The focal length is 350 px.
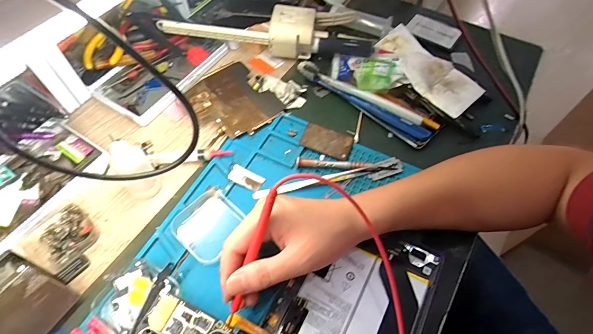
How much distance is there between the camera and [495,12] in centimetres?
51.5

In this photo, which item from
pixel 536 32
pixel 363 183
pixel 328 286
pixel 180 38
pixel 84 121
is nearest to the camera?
pixel 328 286

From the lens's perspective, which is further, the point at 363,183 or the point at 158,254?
the point at 363,183

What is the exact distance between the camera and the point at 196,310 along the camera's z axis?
0.309m

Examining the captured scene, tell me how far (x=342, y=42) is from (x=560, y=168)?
308 millimetres

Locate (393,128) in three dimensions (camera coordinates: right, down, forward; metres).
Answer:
(0.121, -0.049, 0.436)

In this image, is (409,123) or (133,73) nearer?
(409,123)

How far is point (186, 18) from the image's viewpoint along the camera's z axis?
1.765 feet

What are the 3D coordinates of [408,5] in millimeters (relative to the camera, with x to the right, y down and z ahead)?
(184, -266, 574)

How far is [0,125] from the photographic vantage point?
1.400ft

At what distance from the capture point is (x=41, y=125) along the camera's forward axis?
0.428 meters

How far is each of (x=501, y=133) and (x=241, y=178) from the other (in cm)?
32.3

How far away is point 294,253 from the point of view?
0.276m

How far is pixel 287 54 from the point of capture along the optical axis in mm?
501

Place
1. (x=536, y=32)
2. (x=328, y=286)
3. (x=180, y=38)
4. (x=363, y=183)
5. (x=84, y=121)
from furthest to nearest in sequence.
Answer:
(x=536, y=32), (x=180, y=38), (x=84, y=121), (x=363, y=183), (x=328, y=286)

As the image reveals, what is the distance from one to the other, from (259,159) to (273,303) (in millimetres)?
166

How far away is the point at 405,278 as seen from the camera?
333 millimetres

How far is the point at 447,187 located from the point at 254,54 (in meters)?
0.340

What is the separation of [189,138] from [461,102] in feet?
1.149

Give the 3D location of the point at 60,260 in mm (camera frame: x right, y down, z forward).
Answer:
(-239, 95, 353)

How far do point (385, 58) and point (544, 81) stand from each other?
0.452 m

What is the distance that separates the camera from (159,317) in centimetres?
30.3
